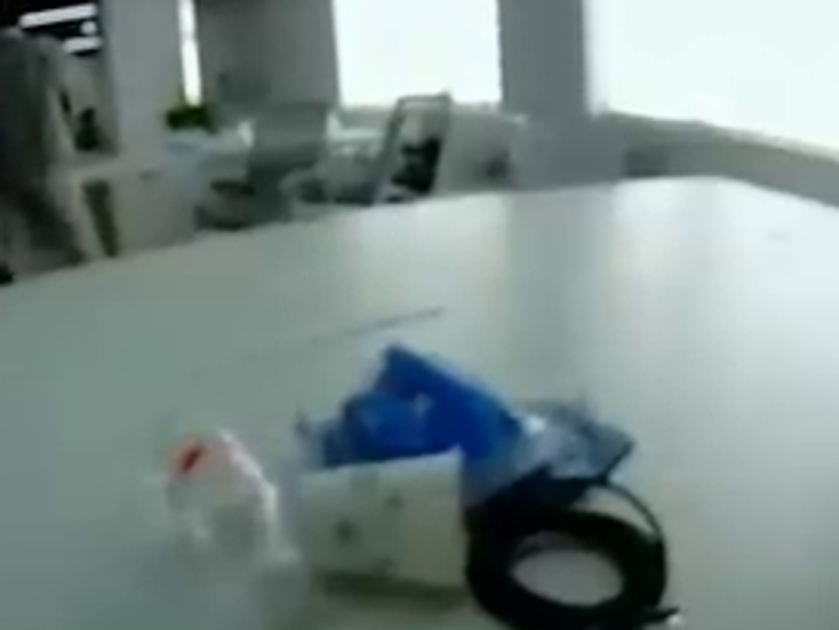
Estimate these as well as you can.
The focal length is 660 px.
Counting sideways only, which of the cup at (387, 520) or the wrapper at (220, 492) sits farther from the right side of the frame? The wrapper
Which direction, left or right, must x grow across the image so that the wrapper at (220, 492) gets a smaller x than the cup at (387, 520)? Right
